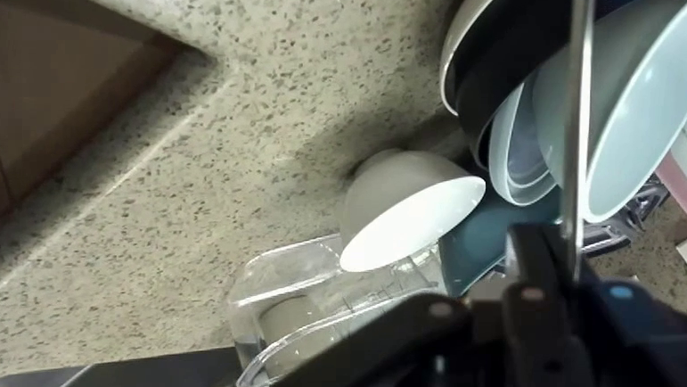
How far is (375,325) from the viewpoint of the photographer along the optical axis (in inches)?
4.56

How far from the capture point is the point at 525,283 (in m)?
0.130

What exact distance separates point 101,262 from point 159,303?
0.111 m

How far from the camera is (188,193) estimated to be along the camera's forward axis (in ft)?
1.407

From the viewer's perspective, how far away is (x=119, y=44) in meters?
0.415

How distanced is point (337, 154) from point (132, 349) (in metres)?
0.292

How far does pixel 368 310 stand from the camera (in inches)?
29.48

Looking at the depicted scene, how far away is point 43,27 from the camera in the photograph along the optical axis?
0.453 meters

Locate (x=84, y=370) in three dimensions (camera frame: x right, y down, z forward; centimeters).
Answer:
(-40.4, 28.0, 108.5)

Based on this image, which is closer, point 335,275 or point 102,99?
point 102,99

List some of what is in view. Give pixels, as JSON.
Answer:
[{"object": "spoon", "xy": [582, 61]}]

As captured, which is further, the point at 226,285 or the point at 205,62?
the point at 226,285

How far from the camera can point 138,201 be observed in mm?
412

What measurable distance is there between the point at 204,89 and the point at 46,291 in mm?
198

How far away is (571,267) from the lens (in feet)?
0.458

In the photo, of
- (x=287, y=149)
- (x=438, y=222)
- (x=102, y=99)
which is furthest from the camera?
(x=438, y=222)

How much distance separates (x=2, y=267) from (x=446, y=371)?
368 mm

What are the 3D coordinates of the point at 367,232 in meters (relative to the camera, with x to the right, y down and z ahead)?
(0.018, 0.027, 0.462)
